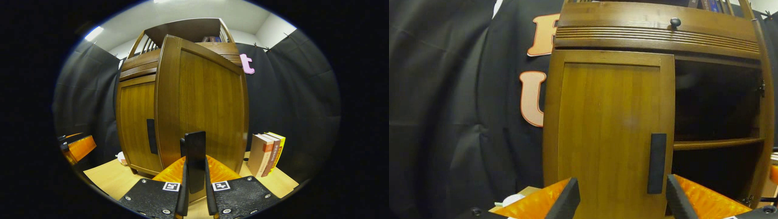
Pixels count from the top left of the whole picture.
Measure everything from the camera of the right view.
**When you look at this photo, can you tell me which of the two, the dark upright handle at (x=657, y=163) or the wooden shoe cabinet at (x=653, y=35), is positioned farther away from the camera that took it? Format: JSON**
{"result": "wooden shoe cabinet"}

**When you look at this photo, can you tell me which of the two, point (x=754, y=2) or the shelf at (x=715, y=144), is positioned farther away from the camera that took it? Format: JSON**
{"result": "point (x=754, y=2)"}

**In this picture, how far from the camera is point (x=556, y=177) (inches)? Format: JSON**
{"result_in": 15.7}

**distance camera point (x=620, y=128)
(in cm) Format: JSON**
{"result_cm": 38.2}

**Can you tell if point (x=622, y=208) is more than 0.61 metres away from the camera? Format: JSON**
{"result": false}

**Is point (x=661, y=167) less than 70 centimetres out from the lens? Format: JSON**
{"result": true}

